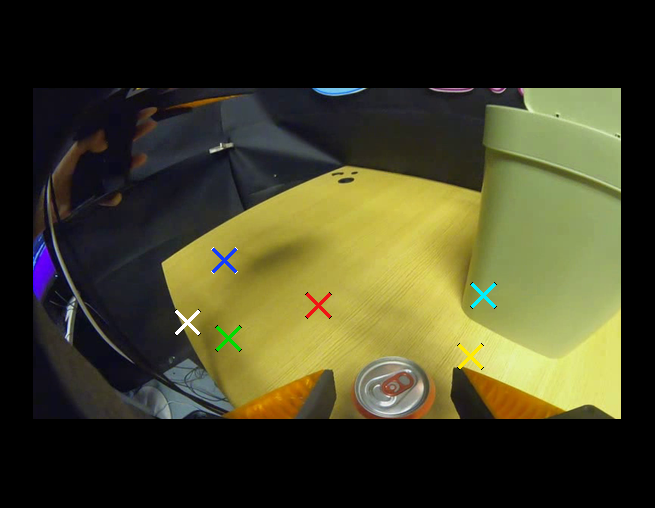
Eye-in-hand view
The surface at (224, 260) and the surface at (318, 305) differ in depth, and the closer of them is the surface at (318, 305).
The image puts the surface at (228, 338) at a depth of 320 mm.
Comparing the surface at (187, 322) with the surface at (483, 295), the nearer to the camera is the surface at (483, 295).
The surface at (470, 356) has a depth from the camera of 218 mm.
